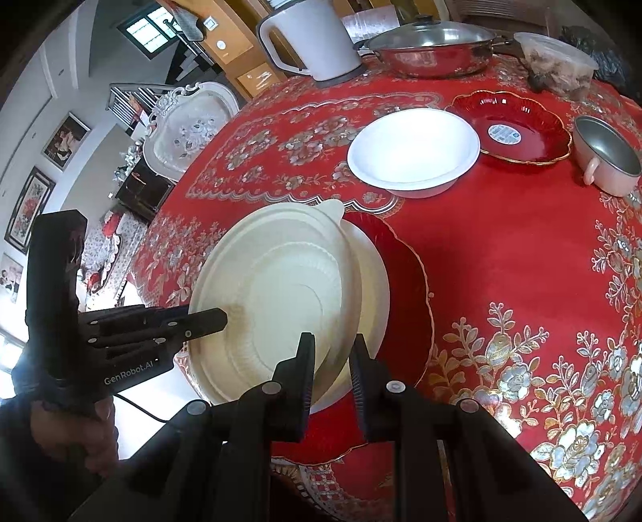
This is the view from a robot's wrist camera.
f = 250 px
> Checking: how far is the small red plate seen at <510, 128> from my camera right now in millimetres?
around 203 millimetres
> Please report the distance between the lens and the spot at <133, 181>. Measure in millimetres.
around 2440 millimetres
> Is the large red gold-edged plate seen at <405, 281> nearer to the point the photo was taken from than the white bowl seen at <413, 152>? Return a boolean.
true
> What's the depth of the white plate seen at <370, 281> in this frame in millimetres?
around 142 millimetres
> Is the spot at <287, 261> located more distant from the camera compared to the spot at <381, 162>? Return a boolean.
false
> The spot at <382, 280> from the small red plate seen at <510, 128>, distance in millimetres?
around 278 millimetres
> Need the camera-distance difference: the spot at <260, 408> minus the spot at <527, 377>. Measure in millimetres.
around -54 millimetres
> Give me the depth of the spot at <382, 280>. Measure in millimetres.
around 144 millimetres
